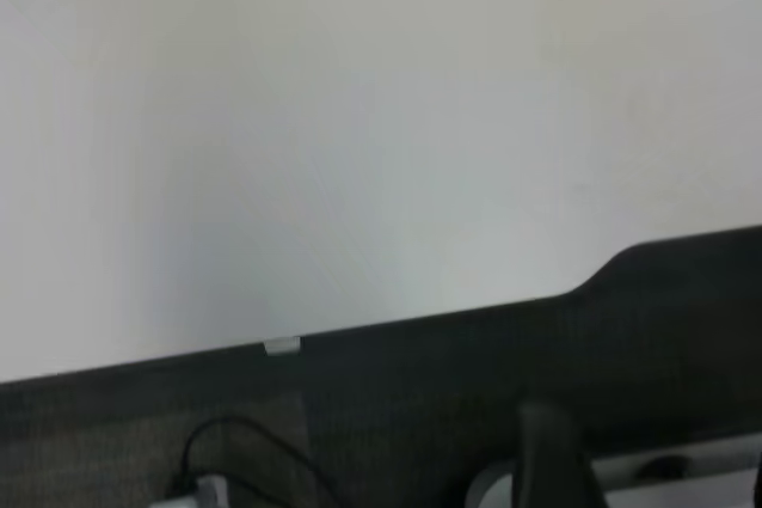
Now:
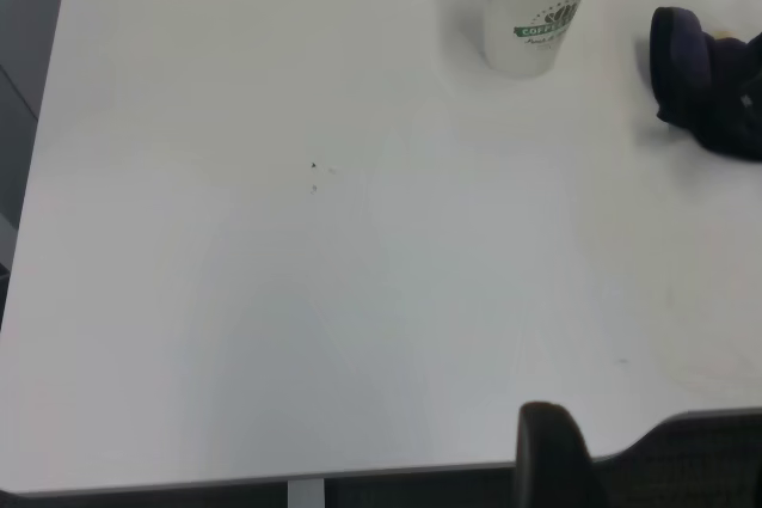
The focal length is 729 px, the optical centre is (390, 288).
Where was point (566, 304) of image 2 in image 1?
[522, 134]
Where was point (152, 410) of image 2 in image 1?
[100, 289]
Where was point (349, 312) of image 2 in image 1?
[291, 164]
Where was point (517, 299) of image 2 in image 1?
[470, 133]
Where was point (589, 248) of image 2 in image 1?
[546, 64]
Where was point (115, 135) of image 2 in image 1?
out of view
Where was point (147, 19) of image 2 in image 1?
out of view
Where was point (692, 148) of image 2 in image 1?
out of view
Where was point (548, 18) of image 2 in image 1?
out of view
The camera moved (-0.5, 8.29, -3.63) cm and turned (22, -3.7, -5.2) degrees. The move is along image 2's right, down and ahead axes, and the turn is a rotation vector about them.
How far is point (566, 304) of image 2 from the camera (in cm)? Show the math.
In image 1: (522, 134)
Lens distortion: small
Without the rotation = (522, 134) rotated by (-22, 3.7, 5.2) degrees = (572, 432)
Disparity in y = 432 - 304 = 128 px
Pixels from centre = 432 - 288 = 144 px
Depth = (focal length * move down - pixels from centre * move ahead) / disparity = (729 * 8.29 - 144 * (-3.63)) / 128 = (6043.41 - (-522.72)) / 128 = 6566.13 / 128 = 51.3 cm
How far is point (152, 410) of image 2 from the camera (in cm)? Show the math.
In image 1: (100, 289)
Lens distortion: small
Without the rotation = (100, 289) rotated by (-22, 3.7, 5.2) degrees = (123, 553)
Disparity in y = 553 - 410 = 143 px
Pixels from centre = 553 - 288 = 265 px
Depth = (focal length * move down - pixels from centre * move ahead) / disparity = (729 * 8.29 - 265 * (-3.63)) / 143 = (6043.41 - (-961.95)) / 143 = 7005.36 / 143 = 49.0 cm
